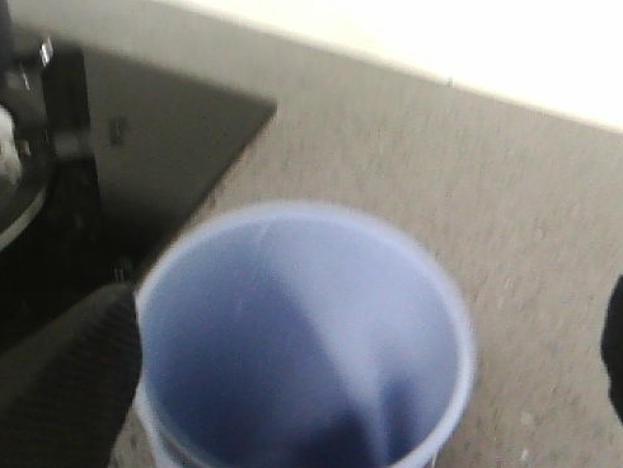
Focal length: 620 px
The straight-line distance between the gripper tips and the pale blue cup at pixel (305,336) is 0.102 m.
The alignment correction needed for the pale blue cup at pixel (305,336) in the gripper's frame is 0.024 m left and 0.061 m down.
